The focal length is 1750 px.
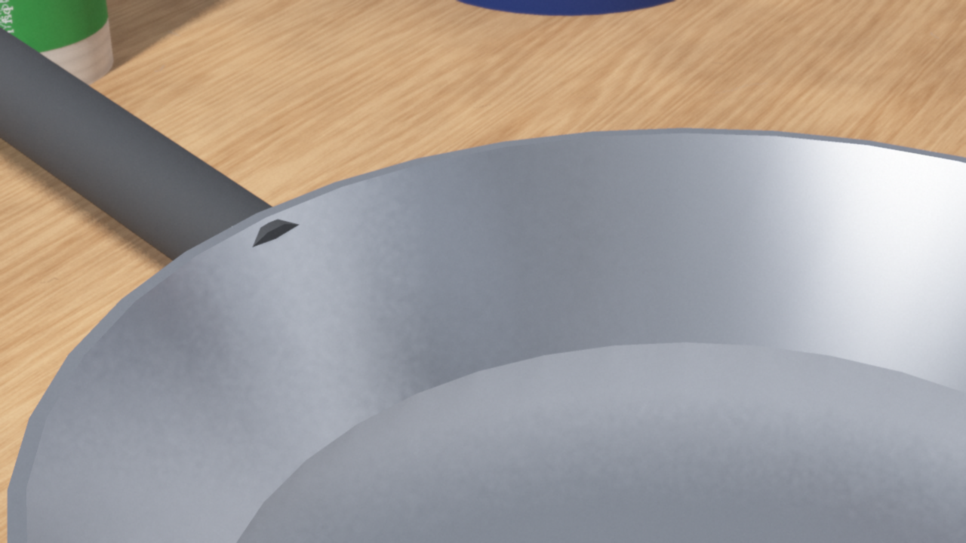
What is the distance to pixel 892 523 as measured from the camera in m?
0.335

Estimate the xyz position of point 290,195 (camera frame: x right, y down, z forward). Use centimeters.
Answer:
(-5.2, -2.1, 47.3)

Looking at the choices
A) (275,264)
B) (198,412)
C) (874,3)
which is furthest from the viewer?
(874,3)

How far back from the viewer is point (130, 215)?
0.377 meters

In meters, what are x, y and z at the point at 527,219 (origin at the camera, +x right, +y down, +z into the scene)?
(0.010, -0.012, 0.392)

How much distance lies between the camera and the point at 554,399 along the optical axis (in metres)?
0.375

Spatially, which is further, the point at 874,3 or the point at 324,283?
the point at 874,3

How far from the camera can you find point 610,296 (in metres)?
0.395

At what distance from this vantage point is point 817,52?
0.558 meters

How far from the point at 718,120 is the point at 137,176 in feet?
0.656

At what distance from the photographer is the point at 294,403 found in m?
0.358

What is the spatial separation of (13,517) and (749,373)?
0.566ft

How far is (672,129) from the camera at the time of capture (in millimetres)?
398

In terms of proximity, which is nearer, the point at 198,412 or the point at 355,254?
the point at 198,412

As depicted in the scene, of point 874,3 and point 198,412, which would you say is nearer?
point 198,412

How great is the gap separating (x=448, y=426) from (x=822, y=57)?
0.242m

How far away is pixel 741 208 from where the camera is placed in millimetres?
395

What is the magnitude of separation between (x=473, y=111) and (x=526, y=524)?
8.20 inches

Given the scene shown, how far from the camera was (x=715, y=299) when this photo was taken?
1.295ft

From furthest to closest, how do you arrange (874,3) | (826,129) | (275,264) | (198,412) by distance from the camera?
(874,3)
(826,129)
(275,264)
(198,412)

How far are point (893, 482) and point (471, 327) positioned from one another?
0.097 metres

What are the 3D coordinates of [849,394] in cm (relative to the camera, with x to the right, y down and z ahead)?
(7.9, 2.6, 37.5)

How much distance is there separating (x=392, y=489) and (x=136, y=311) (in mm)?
62
